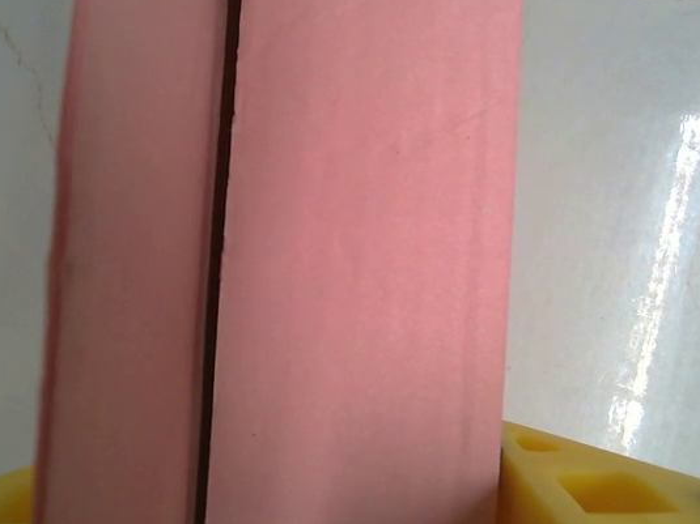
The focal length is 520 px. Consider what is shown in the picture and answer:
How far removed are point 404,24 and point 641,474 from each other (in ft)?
0.219

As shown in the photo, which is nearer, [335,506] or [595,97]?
[335,506]

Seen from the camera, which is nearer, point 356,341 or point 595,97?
point 356,341

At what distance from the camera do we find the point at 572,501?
0.212 feet

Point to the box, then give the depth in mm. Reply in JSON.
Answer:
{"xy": [361, 269], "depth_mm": 60}

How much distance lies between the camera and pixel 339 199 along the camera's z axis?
6.0 cm

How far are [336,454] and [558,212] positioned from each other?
137mm

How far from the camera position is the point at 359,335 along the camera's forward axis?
0.198 feet

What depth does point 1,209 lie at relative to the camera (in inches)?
7.01

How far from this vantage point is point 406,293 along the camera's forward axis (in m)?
0.062

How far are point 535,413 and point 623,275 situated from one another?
5.3 centimetres

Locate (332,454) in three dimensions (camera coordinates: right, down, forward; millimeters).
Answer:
(-2, 22, 60)

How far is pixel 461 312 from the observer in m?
0.063

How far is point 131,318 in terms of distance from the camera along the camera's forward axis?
53 millimetres

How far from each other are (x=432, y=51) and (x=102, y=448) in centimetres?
5.8

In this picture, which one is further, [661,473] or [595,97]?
[595,97]

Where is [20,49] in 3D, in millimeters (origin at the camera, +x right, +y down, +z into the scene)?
(-121, -78, 180)

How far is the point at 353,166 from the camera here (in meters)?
0.060
